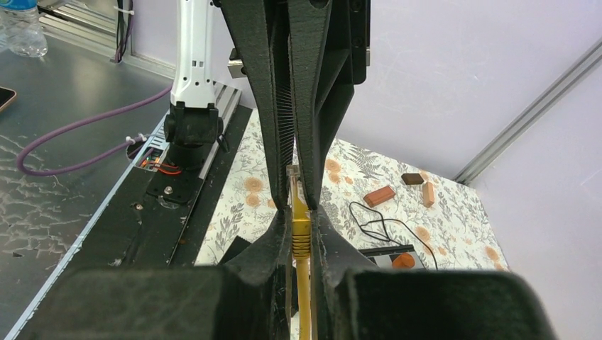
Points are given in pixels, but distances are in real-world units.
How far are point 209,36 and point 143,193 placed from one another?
0.28 metres

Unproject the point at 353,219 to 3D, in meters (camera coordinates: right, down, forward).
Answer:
(0.108, 0.099, 0.662)

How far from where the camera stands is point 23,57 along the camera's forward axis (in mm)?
628

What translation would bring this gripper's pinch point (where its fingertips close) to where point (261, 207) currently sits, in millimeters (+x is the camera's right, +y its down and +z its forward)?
(-81, 47, 446)

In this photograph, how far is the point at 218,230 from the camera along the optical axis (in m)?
0.53

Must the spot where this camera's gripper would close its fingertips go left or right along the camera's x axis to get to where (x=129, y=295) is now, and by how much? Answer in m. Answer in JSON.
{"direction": "left", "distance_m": 0.018}

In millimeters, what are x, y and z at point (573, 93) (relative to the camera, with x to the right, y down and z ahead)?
(632, -189, 711)

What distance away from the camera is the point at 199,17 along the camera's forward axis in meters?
0.44

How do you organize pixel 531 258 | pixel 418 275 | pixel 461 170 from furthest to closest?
pixel 461 170 > pixel 531 258 > pixel 418 275

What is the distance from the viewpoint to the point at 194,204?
0.54 meters

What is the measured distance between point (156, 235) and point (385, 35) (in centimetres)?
62.8

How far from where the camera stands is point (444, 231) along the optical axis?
74.3 centimetres

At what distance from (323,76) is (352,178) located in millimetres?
625

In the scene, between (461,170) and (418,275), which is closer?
(418,275)

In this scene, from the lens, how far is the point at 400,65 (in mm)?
743

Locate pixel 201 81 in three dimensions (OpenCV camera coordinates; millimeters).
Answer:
(-159, -144, 476)

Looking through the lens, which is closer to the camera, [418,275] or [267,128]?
[418,275]

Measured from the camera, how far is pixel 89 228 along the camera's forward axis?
0.45 m

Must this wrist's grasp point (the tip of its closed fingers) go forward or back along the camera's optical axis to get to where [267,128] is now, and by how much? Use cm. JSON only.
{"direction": "back", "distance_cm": 2.7}

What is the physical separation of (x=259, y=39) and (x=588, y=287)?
30.27 inches

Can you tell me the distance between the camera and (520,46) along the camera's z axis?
68.9cm

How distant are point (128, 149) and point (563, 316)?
90.2cm

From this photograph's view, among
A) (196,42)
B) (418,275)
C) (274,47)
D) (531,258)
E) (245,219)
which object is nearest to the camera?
(418,275)

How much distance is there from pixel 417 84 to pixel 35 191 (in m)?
0.80

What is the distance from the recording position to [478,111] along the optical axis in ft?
2.66

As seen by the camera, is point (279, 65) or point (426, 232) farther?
point (426, 232)

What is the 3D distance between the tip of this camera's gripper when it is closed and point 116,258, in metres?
0.41
